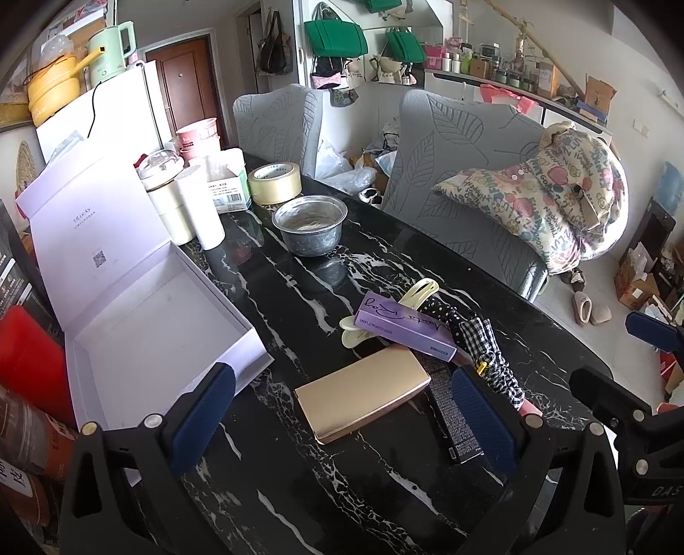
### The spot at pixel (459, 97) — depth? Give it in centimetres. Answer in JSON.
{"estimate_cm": 109.6}

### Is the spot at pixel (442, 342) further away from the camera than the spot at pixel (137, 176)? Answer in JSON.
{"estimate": false}

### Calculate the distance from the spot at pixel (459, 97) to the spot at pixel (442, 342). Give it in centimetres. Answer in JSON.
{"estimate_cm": 156.9}

